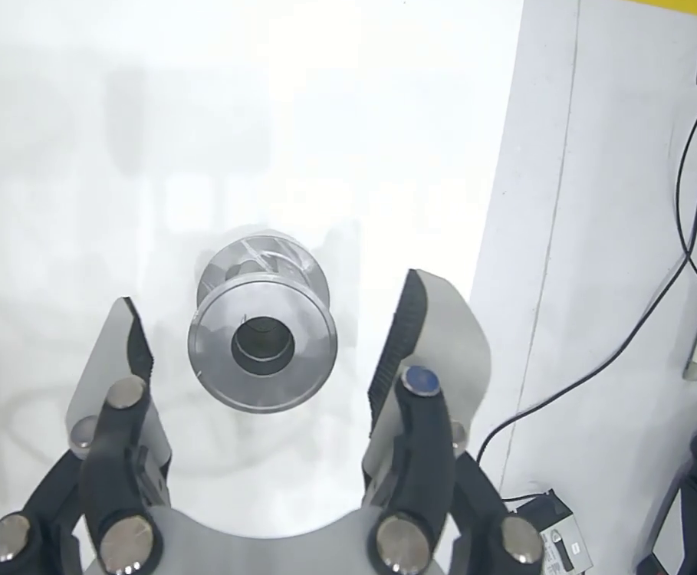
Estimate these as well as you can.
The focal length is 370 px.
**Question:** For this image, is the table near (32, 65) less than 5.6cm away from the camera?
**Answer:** no

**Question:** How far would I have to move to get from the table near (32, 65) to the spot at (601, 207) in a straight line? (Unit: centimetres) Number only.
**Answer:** 97

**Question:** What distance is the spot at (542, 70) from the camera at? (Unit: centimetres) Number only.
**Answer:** 75

